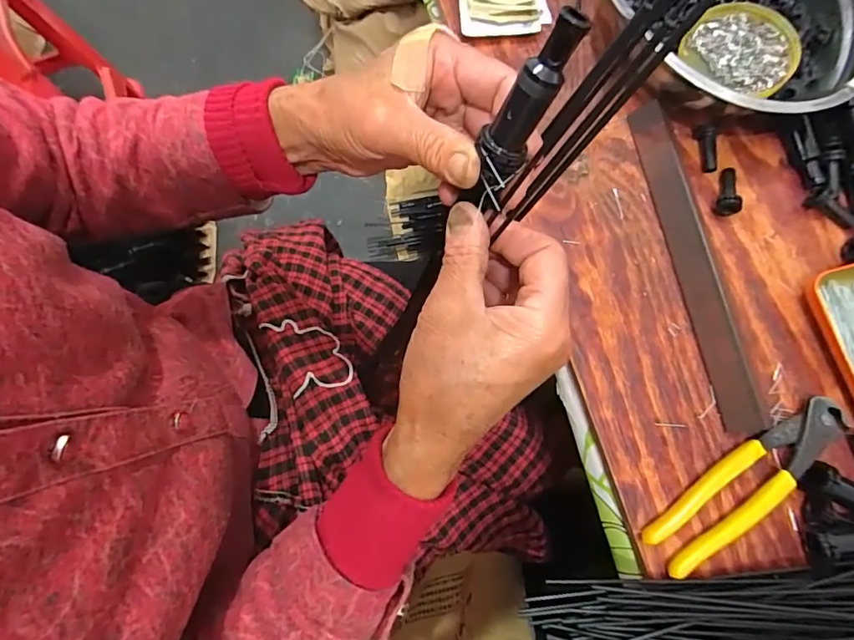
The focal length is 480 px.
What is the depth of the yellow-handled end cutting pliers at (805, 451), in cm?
33.2
